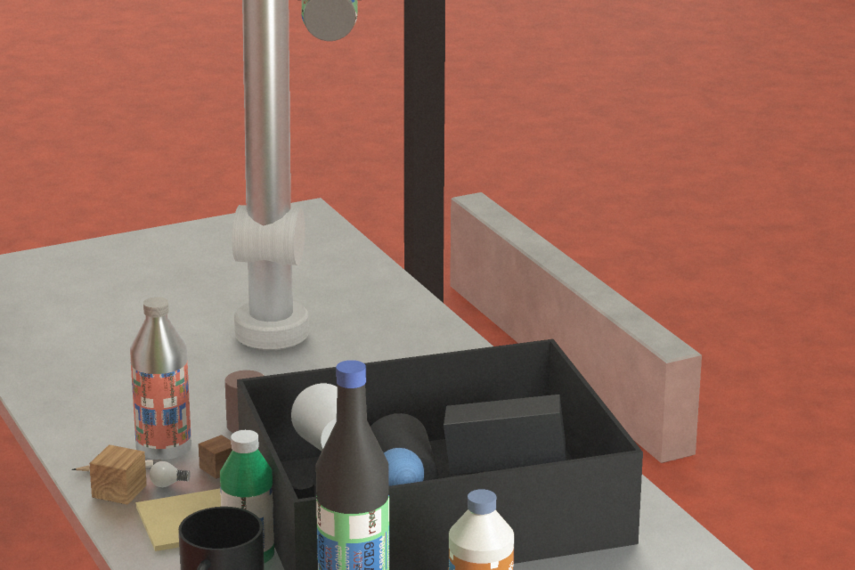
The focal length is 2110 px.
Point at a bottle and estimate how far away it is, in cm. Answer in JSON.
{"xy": [160, 385], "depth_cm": 254.3}
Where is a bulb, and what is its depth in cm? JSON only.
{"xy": [166, 474], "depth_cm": 250.8}
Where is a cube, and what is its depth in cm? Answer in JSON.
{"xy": [118, 474], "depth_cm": 247.2}
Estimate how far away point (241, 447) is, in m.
2.317
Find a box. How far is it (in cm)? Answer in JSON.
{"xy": [504, 434], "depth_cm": 242.1}
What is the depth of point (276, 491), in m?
2.350
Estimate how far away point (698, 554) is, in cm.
239.1
